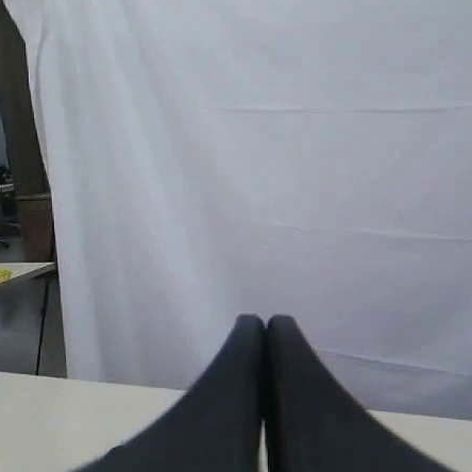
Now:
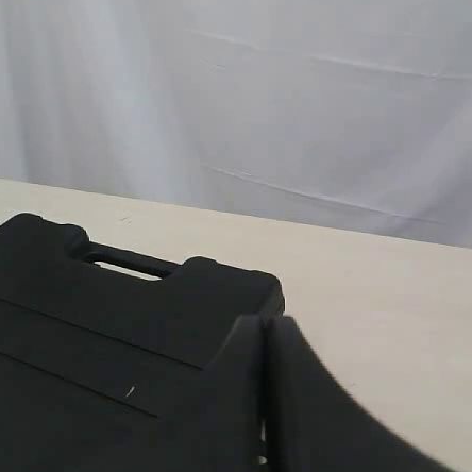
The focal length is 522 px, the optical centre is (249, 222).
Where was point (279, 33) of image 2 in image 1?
[320, 215]
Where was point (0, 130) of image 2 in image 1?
[78, 320]
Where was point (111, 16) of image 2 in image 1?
[172, 215]
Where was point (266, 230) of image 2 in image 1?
hidden
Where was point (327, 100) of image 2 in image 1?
[373, 268]
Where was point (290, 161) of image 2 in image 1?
[346, 326]
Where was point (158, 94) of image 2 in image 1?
[217, 275]
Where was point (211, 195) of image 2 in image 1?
hidden
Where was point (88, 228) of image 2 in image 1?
hidden
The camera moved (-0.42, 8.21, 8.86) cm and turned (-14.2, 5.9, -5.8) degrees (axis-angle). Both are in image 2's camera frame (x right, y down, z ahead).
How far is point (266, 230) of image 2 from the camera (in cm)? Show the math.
In image 1: hidden, so can't triangulate
Estimated depth ~ 71.0 cm
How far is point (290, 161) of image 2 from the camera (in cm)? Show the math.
In image 1: (346, 326)
Lens distortion: small
Without the rotation = (346, 326) rotated by (14.2, -5.9, 5.8) degrees = (286, 201)
Disparity in y = 201 - 161 = 40 px
Pixels from centre = 201 - 222 = -21 px
Depth = (focal length * move down - pixels from centre * move ahead) / disparity = (522 * 8.21 - (-21) * 8.86) / 40 = (4285.62 - (-186.06)) / 40 = 4471.68 / 40 = 111.8 cm
